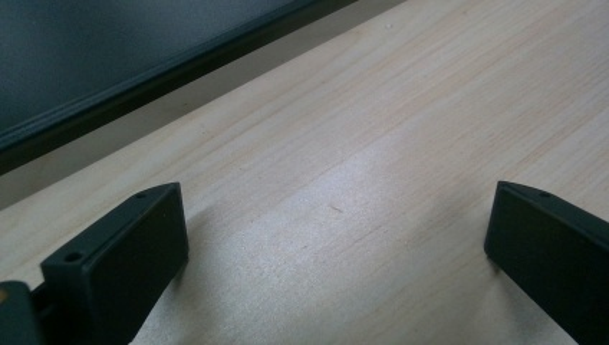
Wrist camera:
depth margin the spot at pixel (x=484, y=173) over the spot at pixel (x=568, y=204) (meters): 0.050
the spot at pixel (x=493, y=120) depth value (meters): 0.131
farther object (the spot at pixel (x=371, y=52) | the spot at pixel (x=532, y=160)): spot at pixel (x=371, y=52)
